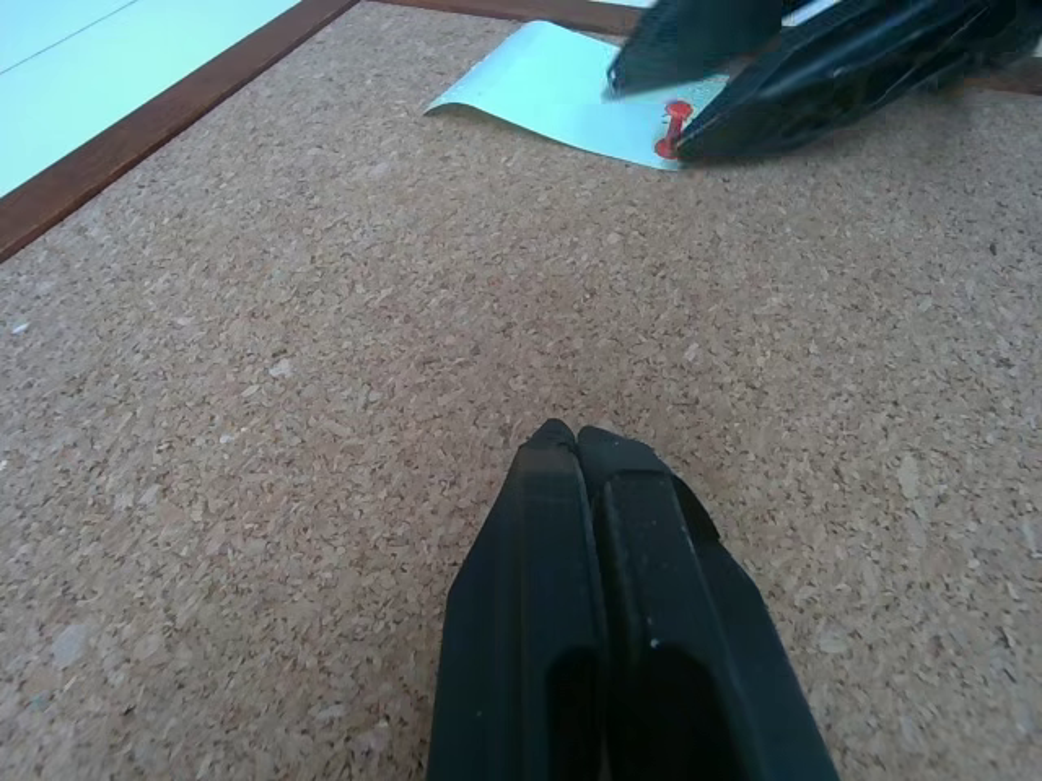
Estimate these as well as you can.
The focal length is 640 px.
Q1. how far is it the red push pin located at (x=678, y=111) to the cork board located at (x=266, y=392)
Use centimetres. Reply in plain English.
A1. A straight line from the red push pin located at (x=678, y=111) to the cork board located at (x=266, y=392) would be 11.9 cm long.

